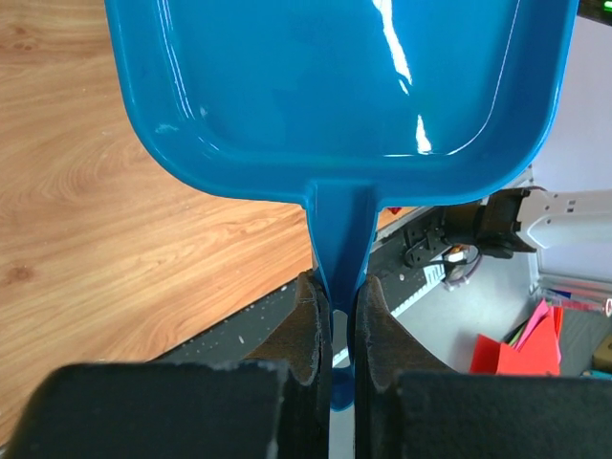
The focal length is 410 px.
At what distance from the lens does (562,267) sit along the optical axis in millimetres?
825

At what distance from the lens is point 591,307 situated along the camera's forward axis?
0.792m

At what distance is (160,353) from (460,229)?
42.9cm

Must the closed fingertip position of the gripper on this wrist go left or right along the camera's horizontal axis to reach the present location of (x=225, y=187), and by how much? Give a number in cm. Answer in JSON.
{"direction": "left", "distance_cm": 3.7}

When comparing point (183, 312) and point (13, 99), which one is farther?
point (183, 312)

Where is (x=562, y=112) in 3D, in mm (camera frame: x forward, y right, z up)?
(722, 478, 219)

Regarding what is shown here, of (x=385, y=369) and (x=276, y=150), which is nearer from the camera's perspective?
(x=385, y=369)

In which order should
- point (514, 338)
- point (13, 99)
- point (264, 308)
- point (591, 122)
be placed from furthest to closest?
point (514, 338), point (591, 122), point (264, 308), point (13, 99)

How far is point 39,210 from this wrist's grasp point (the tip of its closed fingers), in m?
0.287

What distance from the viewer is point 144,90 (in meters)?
0.119

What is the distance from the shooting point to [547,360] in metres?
0.858

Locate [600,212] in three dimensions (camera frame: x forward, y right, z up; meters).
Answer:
(0.414, 0.318, 0.018)

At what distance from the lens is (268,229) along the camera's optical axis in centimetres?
45.4

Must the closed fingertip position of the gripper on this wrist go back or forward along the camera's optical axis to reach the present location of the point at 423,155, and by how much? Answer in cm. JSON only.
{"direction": "back", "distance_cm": 1.9}

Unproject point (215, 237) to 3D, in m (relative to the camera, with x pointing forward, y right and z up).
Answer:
(0.420, -0.088, -0.008)

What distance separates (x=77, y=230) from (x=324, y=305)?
1.006ft

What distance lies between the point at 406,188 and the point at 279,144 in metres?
0.043

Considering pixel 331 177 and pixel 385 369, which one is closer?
pixel 385 369

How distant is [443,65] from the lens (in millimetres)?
120

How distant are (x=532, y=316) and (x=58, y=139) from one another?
0.865 m

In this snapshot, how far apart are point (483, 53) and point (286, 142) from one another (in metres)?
0.066

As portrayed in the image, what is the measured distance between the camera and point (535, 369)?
0.827 metres

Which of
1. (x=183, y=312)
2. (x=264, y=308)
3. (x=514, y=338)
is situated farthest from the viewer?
(x=514, y=338)

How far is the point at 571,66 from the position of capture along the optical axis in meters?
0.684

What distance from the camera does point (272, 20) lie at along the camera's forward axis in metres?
0.121

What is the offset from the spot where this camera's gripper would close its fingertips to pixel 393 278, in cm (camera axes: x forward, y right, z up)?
(42.2, 10.9, -5.0)

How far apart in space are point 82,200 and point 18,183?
4.2 cm
